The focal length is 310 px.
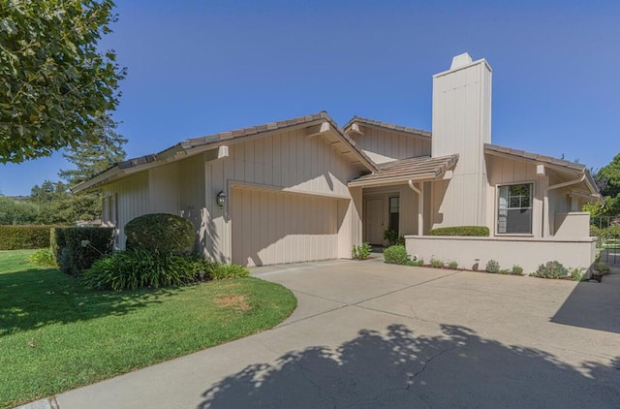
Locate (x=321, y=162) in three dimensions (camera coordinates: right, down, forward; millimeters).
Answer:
(403, -1525, 11086)

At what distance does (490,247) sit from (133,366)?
9304mm

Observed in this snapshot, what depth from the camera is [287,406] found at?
2498 millimetres

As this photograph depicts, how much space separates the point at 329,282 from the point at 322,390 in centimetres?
483

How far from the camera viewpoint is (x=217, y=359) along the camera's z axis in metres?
3.40

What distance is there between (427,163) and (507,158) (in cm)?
261

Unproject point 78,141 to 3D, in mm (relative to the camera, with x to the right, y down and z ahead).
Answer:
(-4028, -1106, 5340)

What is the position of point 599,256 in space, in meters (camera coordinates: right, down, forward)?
(9.80, 1.76, 10.38)

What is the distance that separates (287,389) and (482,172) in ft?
34.7

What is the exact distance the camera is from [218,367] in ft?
10.4

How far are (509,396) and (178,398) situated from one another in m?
2.81

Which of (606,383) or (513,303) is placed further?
(513,303)

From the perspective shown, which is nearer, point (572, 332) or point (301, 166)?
point (572, 332)

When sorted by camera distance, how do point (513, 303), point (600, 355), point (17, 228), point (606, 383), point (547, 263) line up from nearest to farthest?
point (606, 383), point (600, 355), point (513, 303), point (547, 263), point (17, 228)

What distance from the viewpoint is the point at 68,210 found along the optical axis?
27.4 m

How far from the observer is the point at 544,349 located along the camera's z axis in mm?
3549

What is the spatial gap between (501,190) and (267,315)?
10114 millimetres

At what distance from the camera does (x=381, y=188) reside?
1497cm

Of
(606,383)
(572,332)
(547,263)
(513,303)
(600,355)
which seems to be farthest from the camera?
(547,263)

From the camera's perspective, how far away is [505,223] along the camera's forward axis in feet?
36.2

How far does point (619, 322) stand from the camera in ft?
14.7

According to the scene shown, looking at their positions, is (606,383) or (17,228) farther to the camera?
(17,228)

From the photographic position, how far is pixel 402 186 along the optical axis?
13695 mm
